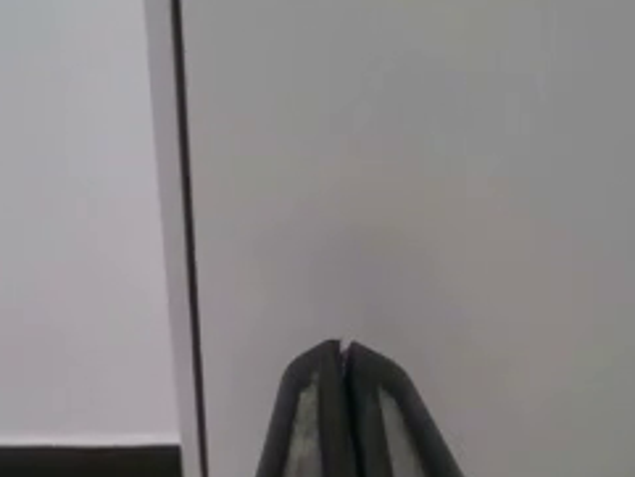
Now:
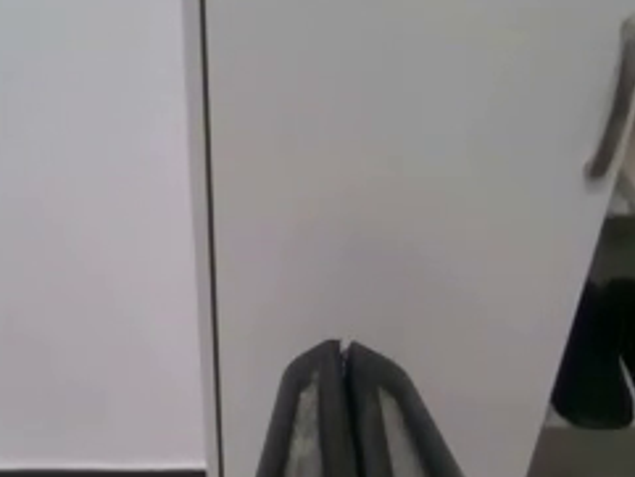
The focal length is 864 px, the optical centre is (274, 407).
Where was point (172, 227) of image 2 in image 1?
[132, 94]
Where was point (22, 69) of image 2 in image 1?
out of view
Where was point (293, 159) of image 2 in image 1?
out of view
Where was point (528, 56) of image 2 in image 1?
out of view
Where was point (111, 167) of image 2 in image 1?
out of view
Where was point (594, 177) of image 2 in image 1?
out of view
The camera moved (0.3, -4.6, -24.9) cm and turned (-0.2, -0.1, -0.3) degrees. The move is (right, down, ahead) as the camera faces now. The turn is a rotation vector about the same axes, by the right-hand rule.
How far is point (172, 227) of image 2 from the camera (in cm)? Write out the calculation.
Match in image 1: (132, 94)
Lens distortion: small
Without the rotation = (132, 94) rotated by (0.2, 0.1, 0.3) degrees = (135, 90)
Disparity in y = 90 − 227 = -137 px
Pixels from centre = 90 − 407 = -317 px
Depth = (focal length × move down − pixels from centre × move ahead) / disparity = (864 × (-4.6) − (-317) × (-24.9)) / (-137) = (-3974.4 − 7893.3) / (-137) = -11867.7 / (-137) = 86.6 cm
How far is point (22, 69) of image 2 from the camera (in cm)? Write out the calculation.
Match in image 1: out of view, so can't triangulate
Estimated depth ≈ 74.9 cm
